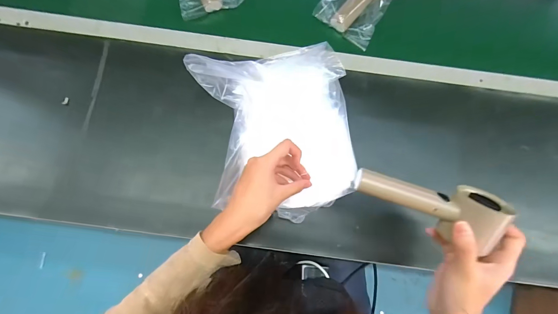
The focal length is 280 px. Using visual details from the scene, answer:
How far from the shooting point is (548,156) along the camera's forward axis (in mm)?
455

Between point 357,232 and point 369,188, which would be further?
point 357,232

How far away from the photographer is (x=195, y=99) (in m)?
0.474

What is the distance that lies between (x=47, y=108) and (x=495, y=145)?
0.744 meters

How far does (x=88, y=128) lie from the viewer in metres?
0.435

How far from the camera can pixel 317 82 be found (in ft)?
1.489

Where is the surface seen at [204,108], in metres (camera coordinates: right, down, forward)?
(-0.132, -0.086, 0.485)

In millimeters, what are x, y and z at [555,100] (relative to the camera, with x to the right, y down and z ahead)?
(458, -93, 457)

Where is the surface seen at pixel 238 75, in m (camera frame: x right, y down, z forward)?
(-0.058, -0.117, 0.394)

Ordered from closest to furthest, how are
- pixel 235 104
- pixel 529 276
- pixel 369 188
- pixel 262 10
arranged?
pixel 369 188 < pixel 235 104 < pixel 529 276 < pixel 262 10

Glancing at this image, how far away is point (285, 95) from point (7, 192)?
44.4 centimetres

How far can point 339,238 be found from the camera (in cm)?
48.8

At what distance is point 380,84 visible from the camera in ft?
1.530

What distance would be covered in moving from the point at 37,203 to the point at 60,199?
0.030 m

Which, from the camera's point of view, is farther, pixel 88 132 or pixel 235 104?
pixel 88 132

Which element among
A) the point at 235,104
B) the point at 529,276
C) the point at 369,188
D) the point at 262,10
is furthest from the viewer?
the point at 262,10

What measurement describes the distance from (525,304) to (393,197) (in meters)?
1.135

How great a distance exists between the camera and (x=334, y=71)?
0.449 m

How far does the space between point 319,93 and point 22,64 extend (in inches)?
20.37

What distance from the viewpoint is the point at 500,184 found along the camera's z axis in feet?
1.464

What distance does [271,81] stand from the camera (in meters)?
0.417

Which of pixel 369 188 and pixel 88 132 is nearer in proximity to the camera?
pixel 369 188

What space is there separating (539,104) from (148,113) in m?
0.645
